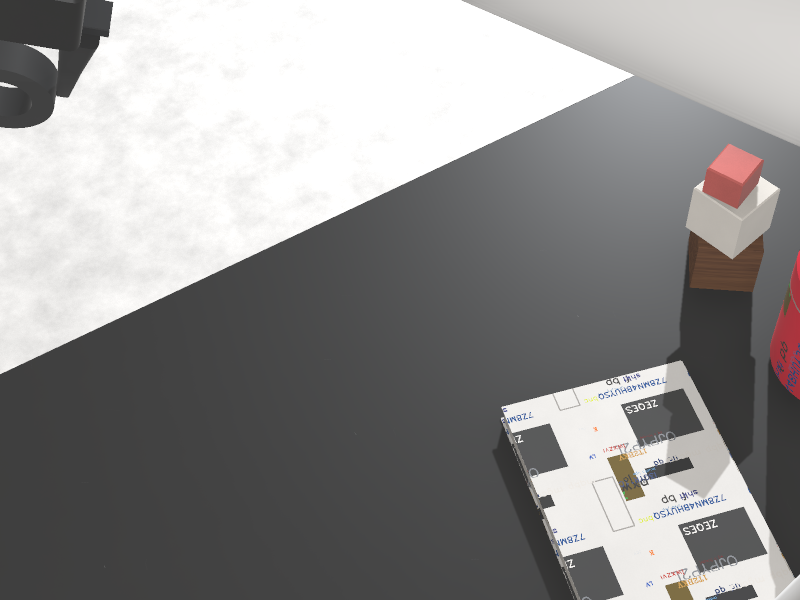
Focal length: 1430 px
The camera sees the spot at pixel x=648, y=83 at a depth of 1.128 m.
The depth at the spot at pixel x=680, y=499 is 0.879 m.
From the viewpoint of this photo, the cube at x=730, y=220 is 0.935 m away.
Behind the block at x=732, y=176, at a greater camera distance, sits the spot at pixel x=563, y=54, by 1.337 m.
